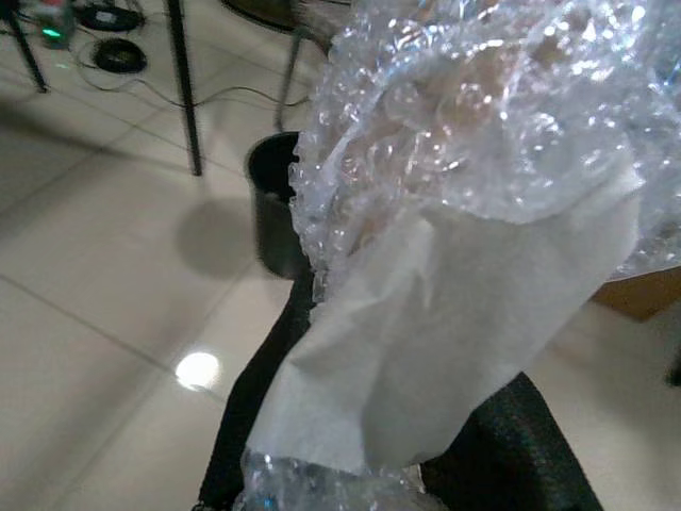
### need distance the point at x=348, y=372 to the point at x=110, y=417
A. 18.2 cm B. 51.6 cm C. 87.1 cm D. 30.6 cm
C

### the depth at the point at x=114, y=364?
A. 82.5 cm B. 52.4 cm
A

### Along the viewing direction, how far away is the point at x=227, y=430?
A. 4.6 cm B. 6.8 cm C. 10.2 cm
B

### Distance, the point at x=114, y=364 to the point at x=493, y=277?
A. 190.2 cm B. 132.1 cm C. 91.7 cm
C

### The point at x=511, y=421 closer than 2.5 cm to the lens?
A. No B. Yes
A

### Which has the lower depth value, the point at x=364, y=358 or the point at x=110, y=417?
A. the point at x=364, y=358 B. the point at x=110, y=417
A

